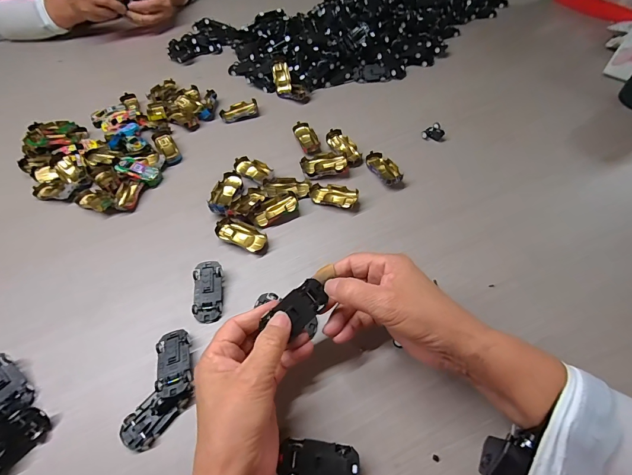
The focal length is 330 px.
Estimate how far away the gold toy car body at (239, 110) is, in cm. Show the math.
Edge pixels: (220, 117), (258, 106)
Actual size: about 6.6 cm
Size in pixels = sqrt((258 - 220)^2 + (117 - 106)^2) = 40 px
Distance from the camera = focal length * actual size / size in pixels = 330 * 6.6 / 40 = 54.5 cm
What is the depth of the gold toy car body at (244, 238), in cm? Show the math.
Edge pixels: (216, 224), (267, 246)
Actual size: about 6.9 cm
Size in pixels = sqrt((267 - 216)^2 + (246 - 224)^2) = 56 px
Distance from the camera = focal length * actual size / size in pixels = 330 * 6.9 / 56 = 40.7 cm
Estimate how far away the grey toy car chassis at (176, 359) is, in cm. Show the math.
Edge pixels: (173, 331), (173, 397)
Actual size: about 6.4 cm
Size in pixels = 397 - 331 = 66 px
Distance from the camera = focal length * actual size / size in pixels = 330 * 6.4 / 66 = 32.0 cm
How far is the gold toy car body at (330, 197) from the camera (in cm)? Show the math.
Edge pixels: (309, 191), (358, 200)
Actual size: about 6.5 cm
Size in pixels = sqrt((358 - 309)^2 + (200 - 191)^2) = 50 px
Distance from the camera = focal length * actual size / size in pixels = 330 * 6.5 / 50 = 42.9 cm
